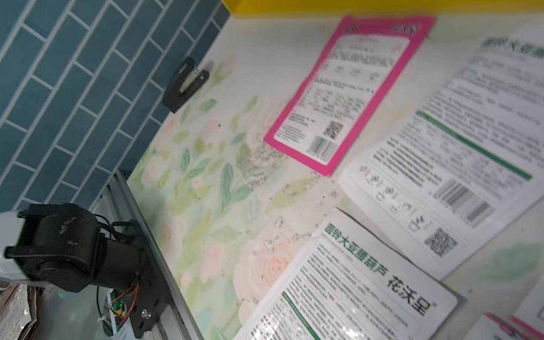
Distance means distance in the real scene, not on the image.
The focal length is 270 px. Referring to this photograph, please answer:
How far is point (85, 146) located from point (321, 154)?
0.530 m

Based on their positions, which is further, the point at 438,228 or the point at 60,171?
the point at 60,171

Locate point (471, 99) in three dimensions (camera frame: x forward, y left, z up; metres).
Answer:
(0.230, -0.155, 0.049)

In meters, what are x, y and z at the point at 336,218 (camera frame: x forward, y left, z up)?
(0.248, -0.059, -0.043)

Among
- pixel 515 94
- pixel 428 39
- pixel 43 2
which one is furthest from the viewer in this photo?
pixel 43 2

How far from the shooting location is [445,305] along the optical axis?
17.7 centimetres

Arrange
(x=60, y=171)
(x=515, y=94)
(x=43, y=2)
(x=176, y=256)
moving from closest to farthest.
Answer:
1. (x=515, y=94)
2. (x=176, y=256)
3. (x=43, y=2)
4. (x=60, y=171)

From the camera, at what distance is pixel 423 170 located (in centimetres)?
22.5

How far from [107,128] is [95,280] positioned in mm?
358

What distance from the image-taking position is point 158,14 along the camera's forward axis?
0.574 metres

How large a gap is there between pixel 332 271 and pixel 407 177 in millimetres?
95

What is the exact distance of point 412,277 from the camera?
195 millimetres

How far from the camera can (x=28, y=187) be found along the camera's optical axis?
1.705ft

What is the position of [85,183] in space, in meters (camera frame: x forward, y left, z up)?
(0.584, 0.426, -0.031)

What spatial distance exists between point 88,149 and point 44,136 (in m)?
0.079

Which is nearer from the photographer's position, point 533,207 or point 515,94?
point 533,207

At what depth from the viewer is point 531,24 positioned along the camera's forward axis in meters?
0.232

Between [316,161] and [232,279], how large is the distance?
0.494 feet

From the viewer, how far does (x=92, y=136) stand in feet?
1.850

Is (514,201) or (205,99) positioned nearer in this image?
(514,201)

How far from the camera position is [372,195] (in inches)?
9.38

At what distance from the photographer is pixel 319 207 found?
0.867ft

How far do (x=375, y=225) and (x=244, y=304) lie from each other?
0.482ft
